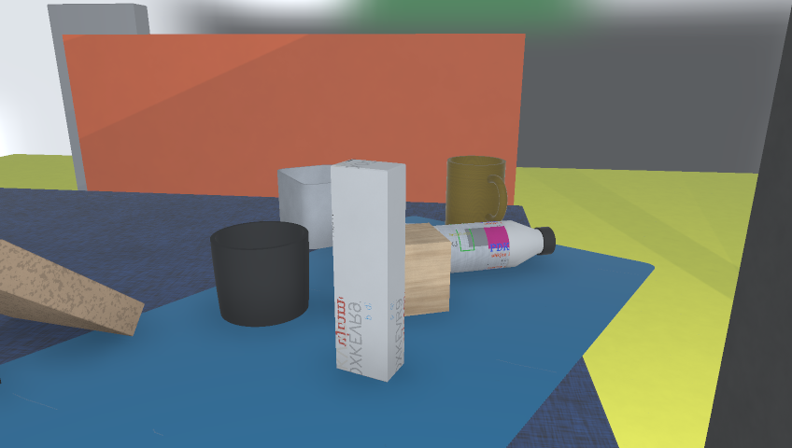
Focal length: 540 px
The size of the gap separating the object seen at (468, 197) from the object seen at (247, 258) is 25.5 centimetres.
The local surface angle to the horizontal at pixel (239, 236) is 89°.
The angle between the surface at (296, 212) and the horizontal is 90°.
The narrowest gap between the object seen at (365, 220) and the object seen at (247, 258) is 7.4 centimetres.
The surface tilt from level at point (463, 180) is 90°.
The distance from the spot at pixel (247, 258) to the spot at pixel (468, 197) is 33.0 centimetres.
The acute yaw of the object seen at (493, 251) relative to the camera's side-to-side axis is 15°.
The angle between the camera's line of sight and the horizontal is 17°.
